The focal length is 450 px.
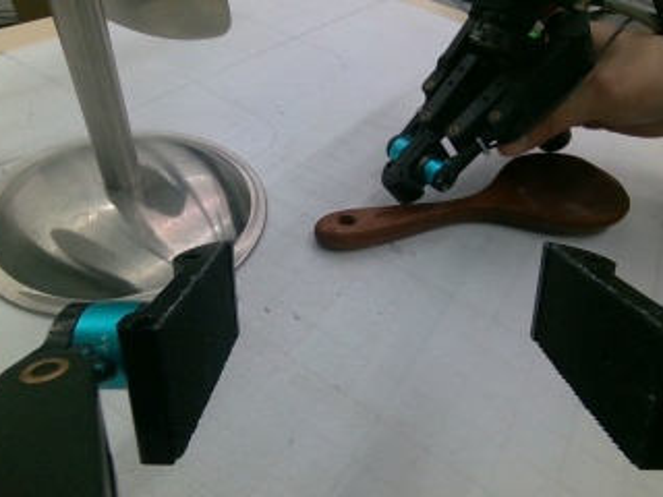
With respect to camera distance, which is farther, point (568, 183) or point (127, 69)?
point (127, 69)

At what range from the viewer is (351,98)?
365 mm

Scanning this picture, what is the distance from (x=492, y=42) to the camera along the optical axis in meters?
0.239

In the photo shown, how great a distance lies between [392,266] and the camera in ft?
0.796

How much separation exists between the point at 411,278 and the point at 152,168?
165 millimetres

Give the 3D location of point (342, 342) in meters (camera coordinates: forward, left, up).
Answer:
(0.207, -0.005, -0.043)

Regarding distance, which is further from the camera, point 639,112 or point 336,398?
point 639,112

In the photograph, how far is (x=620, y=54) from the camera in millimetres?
235

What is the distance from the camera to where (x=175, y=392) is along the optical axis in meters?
0.072

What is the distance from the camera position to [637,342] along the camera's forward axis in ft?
0.237

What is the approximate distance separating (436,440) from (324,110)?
252 mm

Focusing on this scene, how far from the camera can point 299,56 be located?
15.90 inches

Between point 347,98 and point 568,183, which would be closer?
point 568,183

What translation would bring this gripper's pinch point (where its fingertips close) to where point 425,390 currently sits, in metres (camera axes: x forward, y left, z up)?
(0.081, -0.029, -0.054)

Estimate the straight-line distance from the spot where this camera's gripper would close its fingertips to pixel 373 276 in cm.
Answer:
12.4

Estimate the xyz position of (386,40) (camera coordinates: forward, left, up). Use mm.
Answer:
(455, -56, 212)

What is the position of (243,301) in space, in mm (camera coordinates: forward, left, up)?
(217, 42, -25)

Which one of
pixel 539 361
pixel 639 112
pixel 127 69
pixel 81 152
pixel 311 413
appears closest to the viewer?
pixel 311 413

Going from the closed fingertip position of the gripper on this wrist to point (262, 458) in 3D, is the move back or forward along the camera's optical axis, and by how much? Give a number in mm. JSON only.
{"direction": "forward", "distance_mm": 55}

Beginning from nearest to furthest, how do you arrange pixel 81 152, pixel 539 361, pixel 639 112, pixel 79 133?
pixel 539 361, pixel 639 112, pixel 81 152, pixel 79 133

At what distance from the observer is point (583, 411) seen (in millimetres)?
196

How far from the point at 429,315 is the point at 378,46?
0.319 m

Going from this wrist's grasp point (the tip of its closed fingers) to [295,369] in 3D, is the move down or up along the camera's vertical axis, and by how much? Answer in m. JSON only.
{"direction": "down", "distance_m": 0.045}

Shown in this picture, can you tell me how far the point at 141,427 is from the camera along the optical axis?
0.231 feet

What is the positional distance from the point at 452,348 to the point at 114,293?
15.9 centimetres

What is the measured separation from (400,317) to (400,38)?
352 mm
